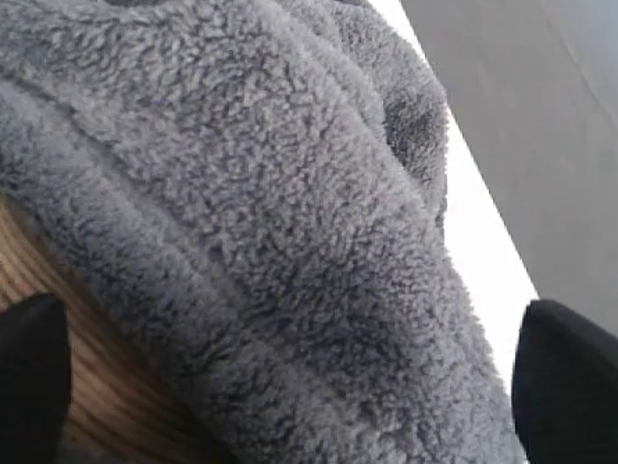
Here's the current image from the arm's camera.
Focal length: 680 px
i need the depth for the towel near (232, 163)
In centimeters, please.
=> Depth: 14.1 cm.
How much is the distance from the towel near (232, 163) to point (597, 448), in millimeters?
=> ~83 mm
